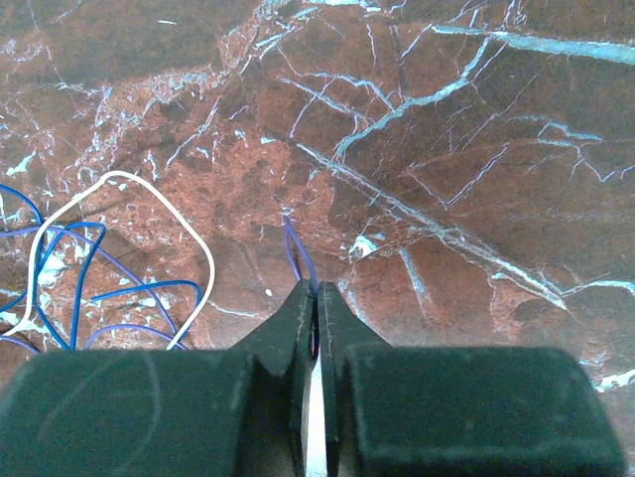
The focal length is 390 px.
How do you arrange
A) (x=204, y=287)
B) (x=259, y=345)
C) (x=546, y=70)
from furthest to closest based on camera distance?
(x=204, y=287), (x=546, y=70), (x=259, y=345)

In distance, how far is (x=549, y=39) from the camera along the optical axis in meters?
0.157

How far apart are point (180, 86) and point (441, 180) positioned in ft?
0.425

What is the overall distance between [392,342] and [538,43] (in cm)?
14.2

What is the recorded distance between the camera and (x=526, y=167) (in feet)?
0.538

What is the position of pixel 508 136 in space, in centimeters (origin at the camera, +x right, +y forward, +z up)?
(8.0, 16.4, 4.4)

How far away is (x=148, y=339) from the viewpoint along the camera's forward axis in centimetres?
20.5

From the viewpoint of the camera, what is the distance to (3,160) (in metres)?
0.206

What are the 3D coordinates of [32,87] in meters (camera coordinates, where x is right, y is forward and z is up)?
(-0.148, 0.198, 0.079)

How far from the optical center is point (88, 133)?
19.6cm

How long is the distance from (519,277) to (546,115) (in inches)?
2.72

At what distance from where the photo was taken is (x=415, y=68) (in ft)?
0.547

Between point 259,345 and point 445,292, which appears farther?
point 445,292

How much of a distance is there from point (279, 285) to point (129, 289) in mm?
81

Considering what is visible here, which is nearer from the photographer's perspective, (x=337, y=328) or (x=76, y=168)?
(x=337, y=328)

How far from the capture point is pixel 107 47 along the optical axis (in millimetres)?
189

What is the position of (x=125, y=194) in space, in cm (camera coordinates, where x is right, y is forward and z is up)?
(-9.9, 19.6, 2.4)

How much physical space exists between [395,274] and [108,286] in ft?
0.488

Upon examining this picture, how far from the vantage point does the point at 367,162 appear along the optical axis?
175mm

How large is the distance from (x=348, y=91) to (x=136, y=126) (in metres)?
0.106

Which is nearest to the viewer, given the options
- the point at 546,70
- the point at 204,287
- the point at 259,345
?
the point at 259,345

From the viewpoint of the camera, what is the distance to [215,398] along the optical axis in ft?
0.114

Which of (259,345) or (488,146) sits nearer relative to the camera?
(259,345)
